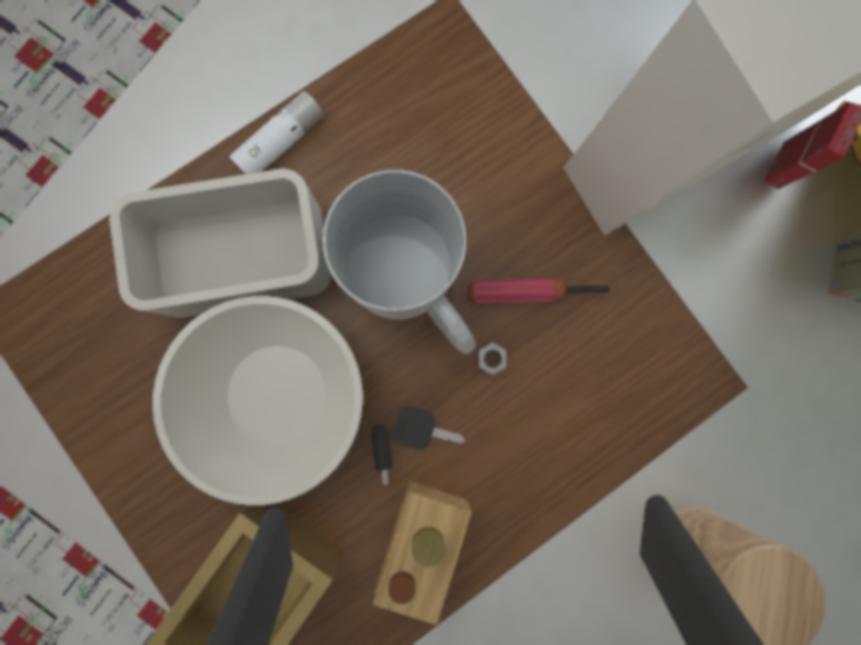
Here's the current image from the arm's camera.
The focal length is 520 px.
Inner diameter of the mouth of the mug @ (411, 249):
0.078 metres
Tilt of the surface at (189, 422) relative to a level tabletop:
61 deg
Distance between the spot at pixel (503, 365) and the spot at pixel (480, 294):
0.052 metres
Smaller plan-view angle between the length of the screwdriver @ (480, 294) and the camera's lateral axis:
2 deg
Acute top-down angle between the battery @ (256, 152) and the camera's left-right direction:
44 deg
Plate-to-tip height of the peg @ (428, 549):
0.010 metres
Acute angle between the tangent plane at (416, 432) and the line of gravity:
90 deg
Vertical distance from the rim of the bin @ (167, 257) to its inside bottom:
0.045 metres
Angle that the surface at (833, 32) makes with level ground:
0 deg
